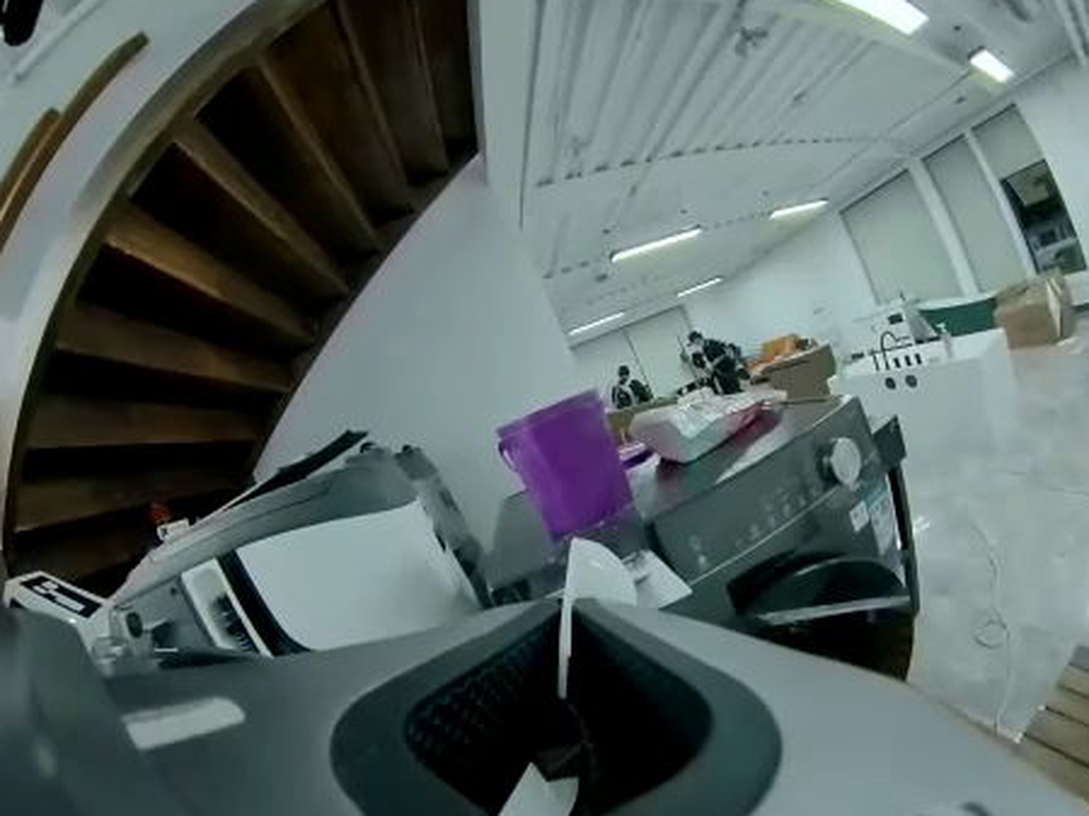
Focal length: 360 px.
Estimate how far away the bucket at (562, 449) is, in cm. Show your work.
Real size: about 13.2 cm
Edge pixels: (526, 484), (616, 447)
Size in the image = sqrt((616 - 526)^2 + (484 - 447)^2) = 97 px
Depth = focal length * real size / size in the image = 360 * 13.2 / 97 = 49.0 cm
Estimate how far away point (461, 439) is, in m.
1.78
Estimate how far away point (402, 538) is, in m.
0.56
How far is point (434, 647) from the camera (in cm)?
7.2
